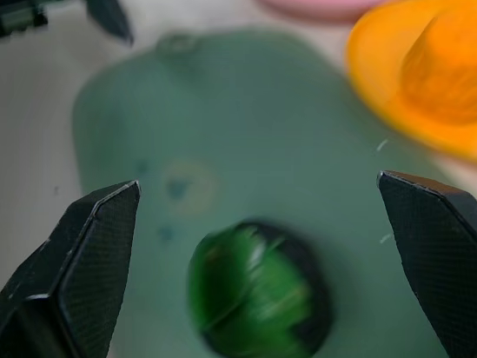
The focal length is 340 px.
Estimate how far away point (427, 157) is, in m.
0.221
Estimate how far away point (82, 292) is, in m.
0.063
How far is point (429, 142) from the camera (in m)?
0.225
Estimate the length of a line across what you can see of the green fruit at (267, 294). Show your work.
Real size ≈ 5.2 cm
Edges: (195, 322), (322, 273)
Apparent size = sqrt((322 - 195)^2 + (322 - 273)^2) = 136 px
